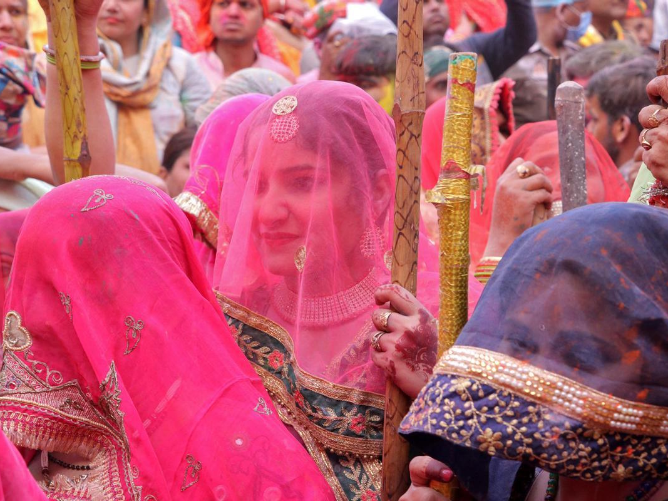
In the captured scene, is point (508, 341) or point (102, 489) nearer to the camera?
point (508, 341)

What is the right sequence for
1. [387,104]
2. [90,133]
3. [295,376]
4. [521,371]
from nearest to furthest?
[521,371]
[295,376]
[90,133]
[387,104]

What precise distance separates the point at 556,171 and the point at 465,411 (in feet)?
7.67

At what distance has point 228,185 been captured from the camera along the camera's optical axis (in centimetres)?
284

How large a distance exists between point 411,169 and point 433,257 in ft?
2.32

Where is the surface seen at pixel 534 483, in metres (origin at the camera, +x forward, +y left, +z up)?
(1.89, -0.37, -0.43)

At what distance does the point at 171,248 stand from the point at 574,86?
3.55ft

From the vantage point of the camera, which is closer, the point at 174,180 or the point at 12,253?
the point at 12,253

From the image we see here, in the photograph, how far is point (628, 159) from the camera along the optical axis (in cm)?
467

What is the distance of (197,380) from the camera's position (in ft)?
7.20

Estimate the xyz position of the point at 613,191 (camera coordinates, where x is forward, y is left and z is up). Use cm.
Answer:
(364, -99, 21)

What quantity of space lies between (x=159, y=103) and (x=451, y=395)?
166 inches

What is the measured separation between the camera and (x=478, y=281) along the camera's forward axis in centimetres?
303

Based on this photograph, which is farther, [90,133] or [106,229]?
[90,133]

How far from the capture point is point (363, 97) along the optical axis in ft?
8.74

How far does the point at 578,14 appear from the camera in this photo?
8221mm

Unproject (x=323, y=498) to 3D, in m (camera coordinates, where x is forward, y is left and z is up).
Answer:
(2.19, 0.02, -0.53)

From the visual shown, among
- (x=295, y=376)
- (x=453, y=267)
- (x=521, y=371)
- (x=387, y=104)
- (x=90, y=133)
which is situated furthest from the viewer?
(x=387, y=104)

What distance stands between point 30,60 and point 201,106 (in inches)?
36.0

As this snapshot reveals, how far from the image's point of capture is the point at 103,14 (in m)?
5.43

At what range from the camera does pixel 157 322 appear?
2186mm

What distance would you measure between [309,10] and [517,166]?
507cm

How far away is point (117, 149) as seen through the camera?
5.14 meters
